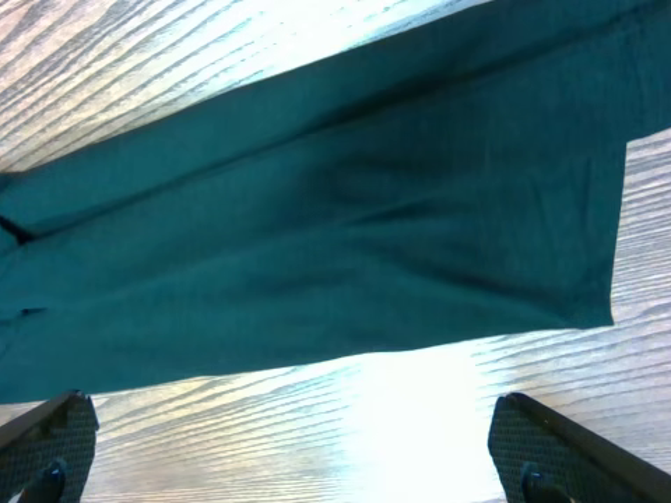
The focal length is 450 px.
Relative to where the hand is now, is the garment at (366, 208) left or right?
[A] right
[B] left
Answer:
A
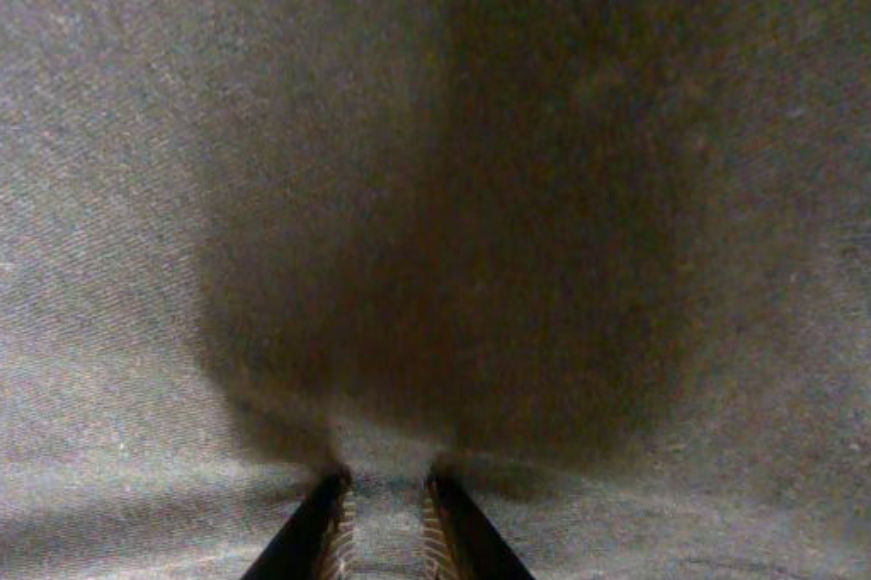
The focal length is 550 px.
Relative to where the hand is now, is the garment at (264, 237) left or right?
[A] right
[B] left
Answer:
B
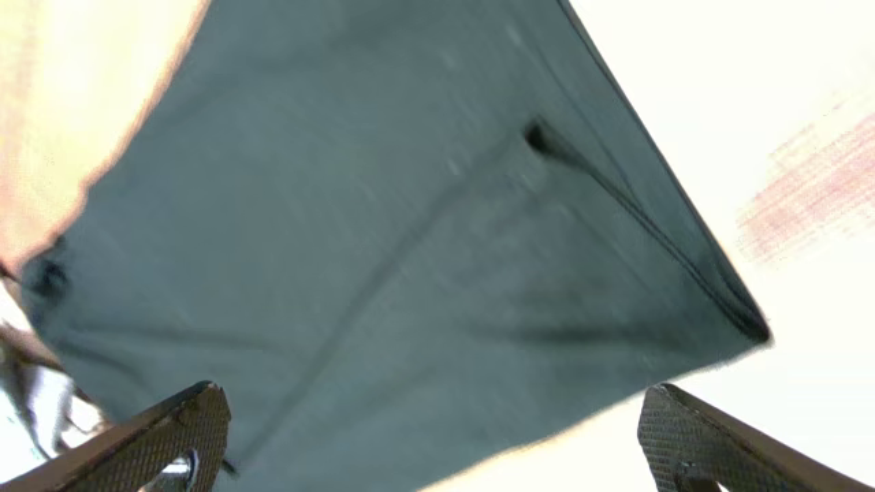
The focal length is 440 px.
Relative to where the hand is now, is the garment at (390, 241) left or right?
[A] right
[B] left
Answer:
B
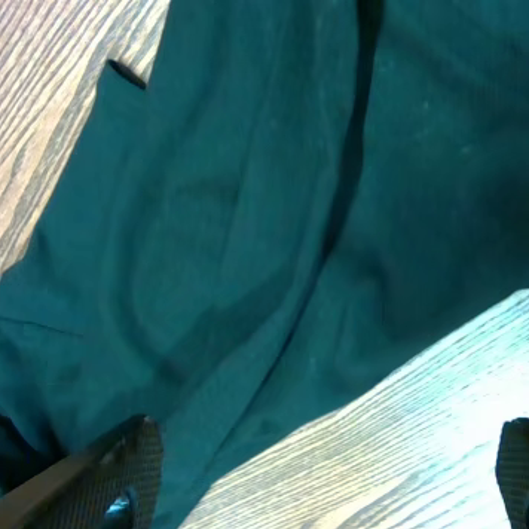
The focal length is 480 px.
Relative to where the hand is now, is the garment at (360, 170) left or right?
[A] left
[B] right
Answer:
B
